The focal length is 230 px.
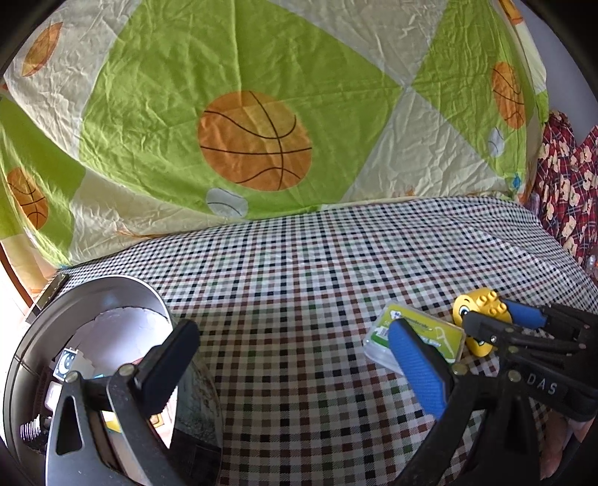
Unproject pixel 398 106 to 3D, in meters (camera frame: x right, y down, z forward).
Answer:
(0.162, -0.228, 0.267)

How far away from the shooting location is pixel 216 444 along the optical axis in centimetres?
10.7

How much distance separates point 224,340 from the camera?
0.637 ft

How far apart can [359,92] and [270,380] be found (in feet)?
1.18

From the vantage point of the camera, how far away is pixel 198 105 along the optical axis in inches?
9.32

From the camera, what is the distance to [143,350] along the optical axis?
0.17 meters

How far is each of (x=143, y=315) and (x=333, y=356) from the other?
0.20m

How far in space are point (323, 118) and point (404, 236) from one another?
0.20 m

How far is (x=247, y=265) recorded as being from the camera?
0.28m

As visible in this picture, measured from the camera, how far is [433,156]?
0.32 m

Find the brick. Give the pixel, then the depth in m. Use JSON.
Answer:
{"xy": [482, 299], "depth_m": 0.139}

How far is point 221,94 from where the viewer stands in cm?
23.3

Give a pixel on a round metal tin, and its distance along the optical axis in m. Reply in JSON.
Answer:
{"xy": [150, 290], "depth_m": 0.161}

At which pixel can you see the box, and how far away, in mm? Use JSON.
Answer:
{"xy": [441, 333], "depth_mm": 142}

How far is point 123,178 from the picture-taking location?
28.2cm

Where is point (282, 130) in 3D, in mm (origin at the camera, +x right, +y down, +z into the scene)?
(-14, -171, 279)

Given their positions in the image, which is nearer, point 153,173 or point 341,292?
point 341,292

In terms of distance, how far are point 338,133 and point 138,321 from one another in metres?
0.35

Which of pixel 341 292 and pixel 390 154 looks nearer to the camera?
pixel 341 292

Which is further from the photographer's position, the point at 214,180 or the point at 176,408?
the point at 214,180
